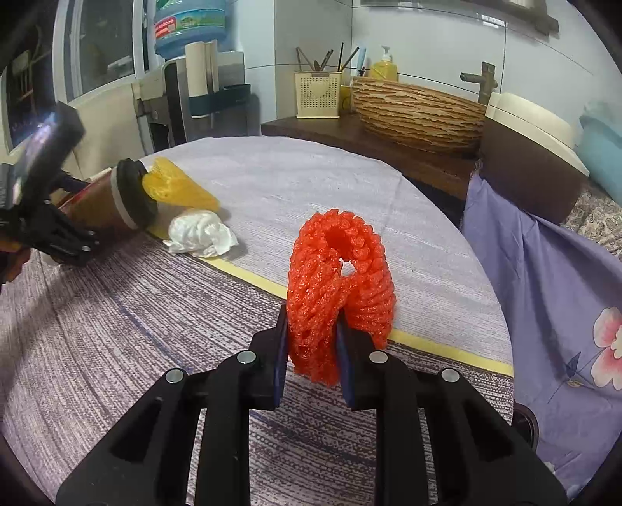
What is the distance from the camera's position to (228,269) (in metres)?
0.199

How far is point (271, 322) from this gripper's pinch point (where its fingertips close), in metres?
0.048

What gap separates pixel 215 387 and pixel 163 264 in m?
0.185

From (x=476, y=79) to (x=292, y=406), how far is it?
0.814 meters

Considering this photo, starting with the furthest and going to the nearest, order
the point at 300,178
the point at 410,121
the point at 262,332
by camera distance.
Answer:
1. the point at 410,121
2. the point at 300,178
3. the point at 262,332

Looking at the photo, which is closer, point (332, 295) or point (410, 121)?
point (332, 295)

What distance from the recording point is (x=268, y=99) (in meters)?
0.633

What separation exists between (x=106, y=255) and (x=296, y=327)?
26.3cm

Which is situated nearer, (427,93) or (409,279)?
(409,279)

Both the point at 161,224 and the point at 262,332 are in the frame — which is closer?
the point at 262,332

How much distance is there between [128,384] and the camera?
0.114 metres

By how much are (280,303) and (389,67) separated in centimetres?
86.0

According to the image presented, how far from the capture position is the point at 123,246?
21.7cm

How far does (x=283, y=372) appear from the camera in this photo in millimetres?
79

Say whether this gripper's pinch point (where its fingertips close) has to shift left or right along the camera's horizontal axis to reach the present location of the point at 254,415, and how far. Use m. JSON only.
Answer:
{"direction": "left", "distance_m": 0.035}

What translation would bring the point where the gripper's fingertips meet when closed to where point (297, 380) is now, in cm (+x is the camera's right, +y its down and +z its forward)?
(-1.0, 4.4, 0.5)

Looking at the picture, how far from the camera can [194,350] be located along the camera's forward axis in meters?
0.143

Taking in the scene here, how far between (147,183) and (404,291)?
0.260 m

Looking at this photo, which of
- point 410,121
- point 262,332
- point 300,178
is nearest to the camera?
point 262,332

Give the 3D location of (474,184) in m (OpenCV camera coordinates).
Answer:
(0.289, -0.119, 0.340)

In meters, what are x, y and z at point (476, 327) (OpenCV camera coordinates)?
(0.135, 0.062, 0.156)

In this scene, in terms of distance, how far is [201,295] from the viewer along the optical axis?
0.587 feet

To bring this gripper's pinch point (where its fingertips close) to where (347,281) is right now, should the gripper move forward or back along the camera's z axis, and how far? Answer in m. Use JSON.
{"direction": "back", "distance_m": 0.024}

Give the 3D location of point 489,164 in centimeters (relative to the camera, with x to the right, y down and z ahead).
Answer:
(31.6, -15.5, 31.7)

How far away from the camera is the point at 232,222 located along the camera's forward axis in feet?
0.810

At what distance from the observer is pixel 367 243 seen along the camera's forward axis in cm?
12.1

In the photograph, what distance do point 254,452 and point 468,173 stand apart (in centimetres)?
51.0
